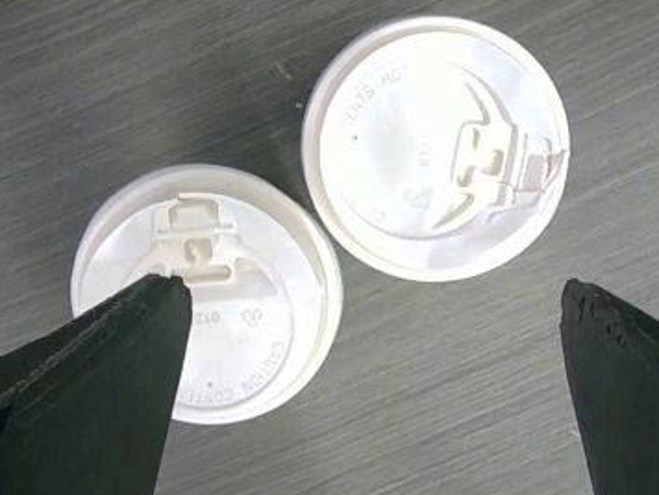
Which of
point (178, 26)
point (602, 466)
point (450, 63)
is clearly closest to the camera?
point (602, 466)

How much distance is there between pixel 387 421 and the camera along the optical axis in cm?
37.5

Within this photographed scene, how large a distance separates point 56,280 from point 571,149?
10.20 inches

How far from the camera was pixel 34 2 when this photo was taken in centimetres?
34.0

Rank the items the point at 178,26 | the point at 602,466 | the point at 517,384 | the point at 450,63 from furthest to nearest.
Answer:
the point at 517,384 → the point at 178,26 → the point at 450,63 → the point at 602,466

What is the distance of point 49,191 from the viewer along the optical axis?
1.171 ft

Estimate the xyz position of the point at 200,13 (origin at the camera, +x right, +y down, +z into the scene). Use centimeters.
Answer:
(-6.0, -10.9, 33.8)

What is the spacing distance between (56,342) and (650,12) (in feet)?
1.05

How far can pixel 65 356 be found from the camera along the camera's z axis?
10.2 centimetres

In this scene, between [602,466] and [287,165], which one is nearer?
[602,466]

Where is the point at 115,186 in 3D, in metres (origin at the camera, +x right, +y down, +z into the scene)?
(-0.102, -0.030, 0.356)

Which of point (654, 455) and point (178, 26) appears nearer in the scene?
point (654, 455)

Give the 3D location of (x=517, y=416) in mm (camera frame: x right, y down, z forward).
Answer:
(97, 86, 372)

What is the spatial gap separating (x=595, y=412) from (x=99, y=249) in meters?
0.17

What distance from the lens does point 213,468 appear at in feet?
1.25

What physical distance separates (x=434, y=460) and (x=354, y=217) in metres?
0.19

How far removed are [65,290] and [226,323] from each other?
0.15m

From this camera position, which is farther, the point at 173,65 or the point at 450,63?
the point at 173,65

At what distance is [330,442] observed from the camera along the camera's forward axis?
37.7cm

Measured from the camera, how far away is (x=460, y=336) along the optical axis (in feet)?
1.20

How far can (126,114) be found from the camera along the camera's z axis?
349 millimetres

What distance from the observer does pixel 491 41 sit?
22.8 centimetres

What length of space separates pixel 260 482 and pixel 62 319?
12.9 cm
